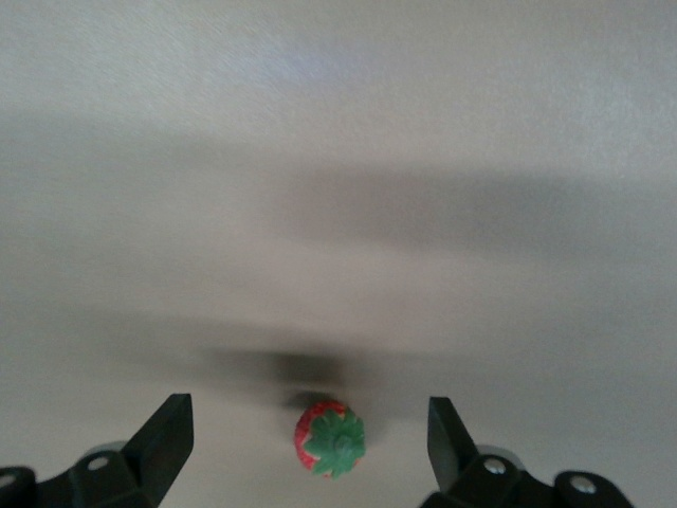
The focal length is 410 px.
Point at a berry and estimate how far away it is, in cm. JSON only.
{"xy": [329, 437], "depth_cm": 17.4}
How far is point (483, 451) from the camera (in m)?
0.202
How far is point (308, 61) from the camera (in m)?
0.155
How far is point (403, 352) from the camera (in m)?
0.191
